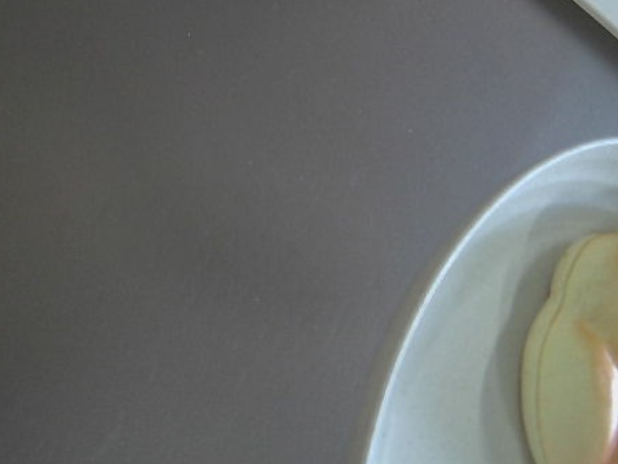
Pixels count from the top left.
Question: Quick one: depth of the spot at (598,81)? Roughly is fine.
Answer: 35 centimetres.

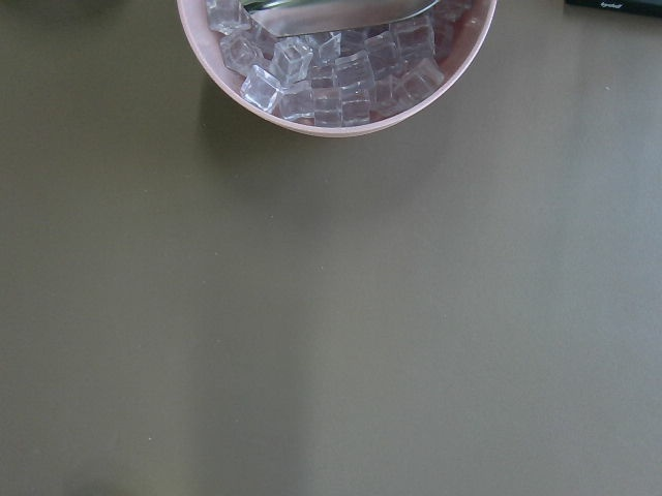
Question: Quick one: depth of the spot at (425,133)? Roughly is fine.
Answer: 38 centimetres.

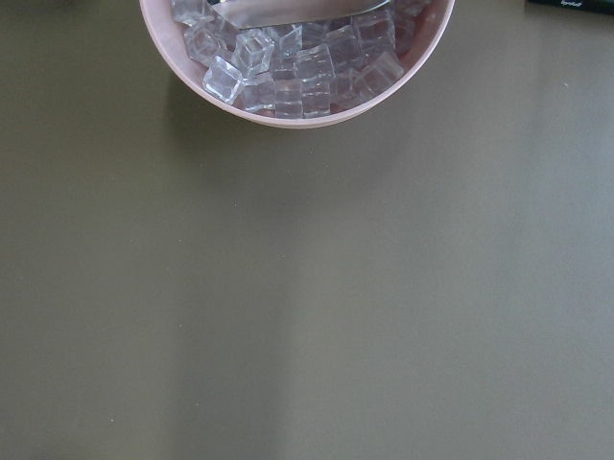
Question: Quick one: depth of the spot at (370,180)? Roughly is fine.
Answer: 36 centimetres.

